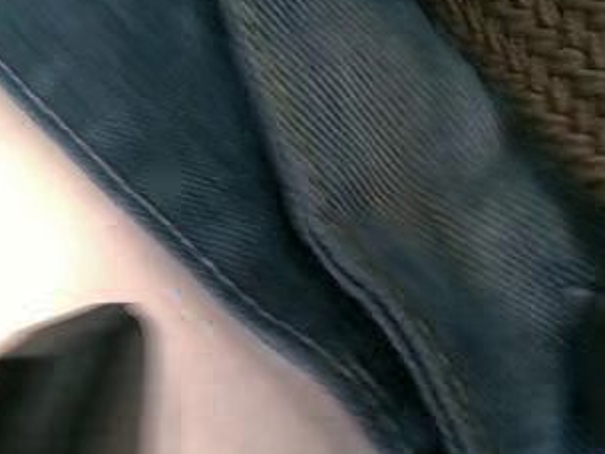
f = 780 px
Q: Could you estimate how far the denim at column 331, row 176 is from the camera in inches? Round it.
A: The denim at column 331, row 176 appears at a camera distance of 4 inches.
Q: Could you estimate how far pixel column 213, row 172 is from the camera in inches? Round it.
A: Pixel column 213, row 172 appears at a camera distance of 5 inches.
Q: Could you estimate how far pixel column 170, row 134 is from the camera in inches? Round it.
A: Pixel column 170, row 134 appears at a camera distance of 5 inches.
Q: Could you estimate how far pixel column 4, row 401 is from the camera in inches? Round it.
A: Pixel column 4, row 401 appears at a camera distance of 3 inches.
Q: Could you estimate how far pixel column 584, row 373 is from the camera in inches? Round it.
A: Pixel column 584, row 373 appears at a camera distance of 4 inches.
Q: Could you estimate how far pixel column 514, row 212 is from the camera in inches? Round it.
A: Pixel column 514, row 212 appears at a camera distance of 4 inches.
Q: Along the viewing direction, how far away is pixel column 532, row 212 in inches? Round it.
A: The camera depth at pixel column 532, row 212 is 4 inches.
